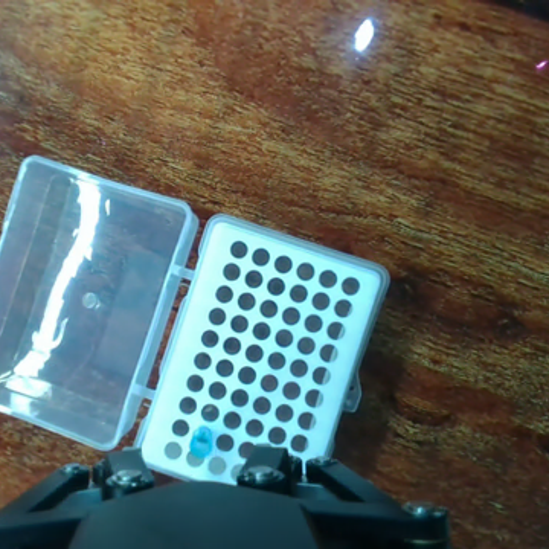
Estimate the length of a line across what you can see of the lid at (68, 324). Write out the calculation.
True span ≈ 12.7 cm
Edges: (37, 424), (113, 183)
Span in pixels = √((113 - 37)² + (424 - 183)²) = 253 px
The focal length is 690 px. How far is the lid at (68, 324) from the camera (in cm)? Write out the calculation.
Distance from the camera = focal length × true span / span in pixels = 690 × 12.7 / 253 = 34.6 cm
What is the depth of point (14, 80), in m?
0.363
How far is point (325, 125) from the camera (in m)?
0.362
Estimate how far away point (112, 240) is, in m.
0.359
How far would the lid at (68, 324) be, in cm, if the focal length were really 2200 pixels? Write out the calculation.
Distance from the camera = focal length × true span / span in pixels = 2200 × 12.7 / 253 = 110.4 cm
